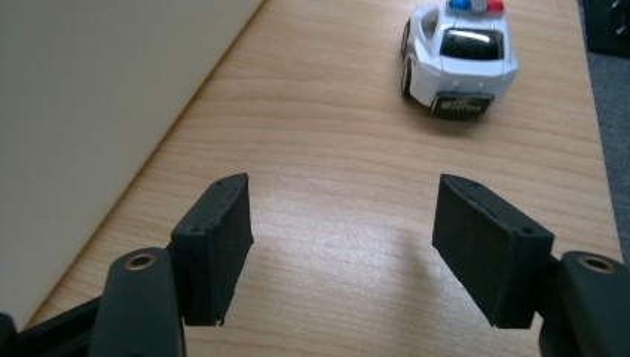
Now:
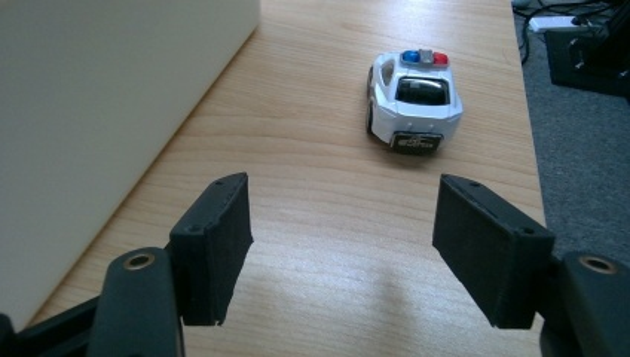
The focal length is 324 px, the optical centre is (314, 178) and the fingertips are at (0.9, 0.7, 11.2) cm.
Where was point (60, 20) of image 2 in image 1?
out of view
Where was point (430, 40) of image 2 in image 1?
out of view
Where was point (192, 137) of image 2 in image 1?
[211, 102]
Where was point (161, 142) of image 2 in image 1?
[175, 112]
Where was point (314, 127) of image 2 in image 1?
[343, 90]
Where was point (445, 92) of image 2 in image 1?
[498, 46]
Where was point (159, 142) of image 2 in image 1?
[173, 113]
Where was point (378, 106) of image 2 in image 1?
[418, 63]
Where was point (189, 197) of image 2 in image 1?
[208, 166]
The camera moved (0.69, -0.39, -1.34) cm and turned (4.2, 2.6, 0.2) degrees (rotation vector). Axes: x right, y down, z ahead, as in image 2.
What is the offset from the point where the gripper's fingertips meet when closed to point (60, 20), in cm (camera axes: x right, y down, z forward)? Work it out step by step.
In image 1: out of view, so can't triangulate
Estimated depth ≈ 9.6 cm
Right of the camera = (x − centre x) × depth ÷ focal length = (60 − 314) × 9.6 ÷ 324 = -7.5 cm
Down from the camera = (y − centre y) × depth ÷ focal length = (20 − 178) × 9.6 ÷ 324 = -4.7 cm
Offset = (right, down, depth) − fingertips = (-7.5, -4.7, 9.6) − (0.9, 0.7, 11.2) = (-8.4, -5.4, -1.6) cm
If I closed now, would that point be between the fingertips? no
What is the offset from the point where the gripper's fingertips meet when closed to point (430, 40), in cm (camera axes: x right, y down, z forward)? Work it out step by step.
In image 1: out of view, so can't triangulate
Estimated depth ≈ 21.5 cm
Right of the camera = (x − centre x) × depth ÷ focal length = (430 − 314) × 21.5 ÷ 324 = 7.7 cm
Down from the camera = (y − centre y) × depth ÷ focal length = (40 − 178) × 21.5 ÷ 324 = -9.2 cm
Offset = (right, down, depth) − fingertips = (7.7, -9.2, 21.5) − (0.9, 0.7, 11.2) = (6.8, -9.9, 10.3) cm
If I closed now, would that point be between the fingertips? no
